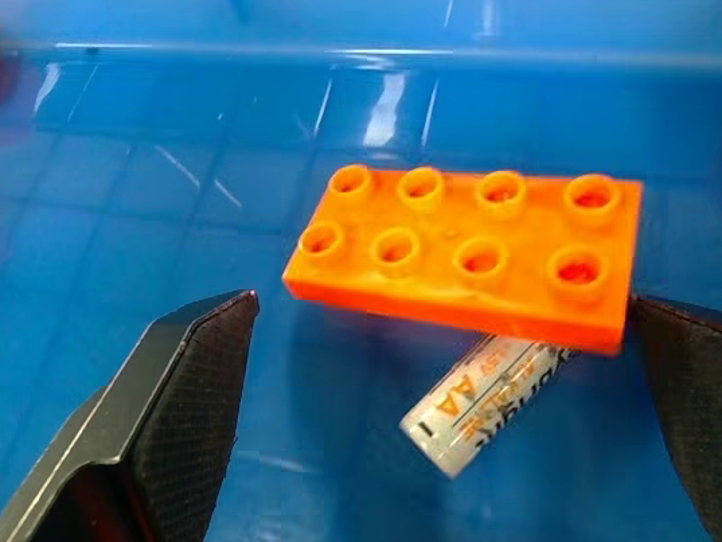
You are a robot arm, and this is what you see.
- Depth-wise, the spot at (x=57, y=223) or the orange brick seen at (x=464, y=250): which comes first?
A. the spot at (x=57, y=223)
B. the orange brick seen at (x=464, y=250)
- B
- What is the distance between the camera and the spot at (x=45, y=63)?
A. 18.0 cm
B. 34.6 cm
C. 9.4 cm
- A
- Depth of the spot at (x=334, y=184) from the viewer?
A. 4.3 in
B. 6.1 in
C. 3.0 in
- A
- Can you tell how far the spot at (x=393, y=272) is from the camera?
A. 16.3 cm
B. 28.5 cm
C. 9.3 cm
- C
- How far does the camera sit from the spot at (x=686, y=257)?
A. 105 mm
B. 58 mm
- A
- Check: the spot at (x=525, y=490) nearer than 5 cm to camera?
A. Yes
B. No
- B
